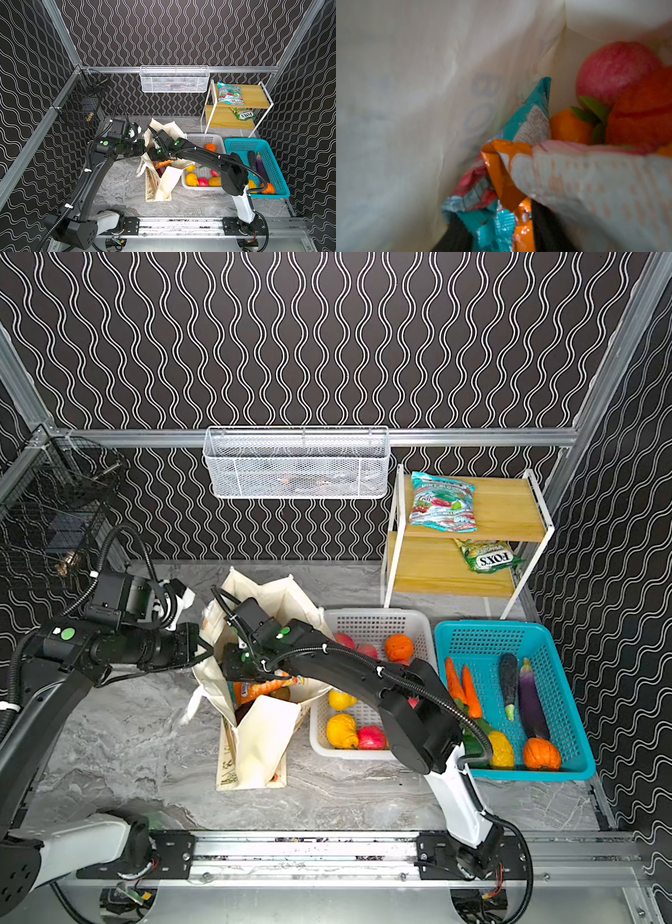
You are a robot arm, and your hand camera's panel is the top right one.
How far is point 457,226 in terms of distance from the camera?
0.068 metres

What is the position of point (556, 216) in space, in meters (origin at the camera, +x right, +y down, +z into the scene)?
(0.024, 0.039, 0.066)

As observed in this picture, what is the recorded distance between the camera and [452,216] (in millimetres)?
71

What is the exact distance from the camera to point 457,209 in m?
0.068

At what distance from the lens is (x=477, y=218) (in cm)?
6.9

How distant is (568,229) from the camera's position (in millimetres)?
62

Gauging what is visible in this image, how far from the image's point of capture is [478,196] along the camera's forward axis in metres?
0.070

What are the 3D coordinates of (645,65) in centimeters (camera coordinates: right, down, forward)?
(8.9, -3.6, 8.8)

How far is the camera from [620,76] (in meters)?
0.091

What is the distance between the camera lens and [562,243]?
0.059m

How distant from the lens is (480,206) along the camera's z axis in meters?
0.069
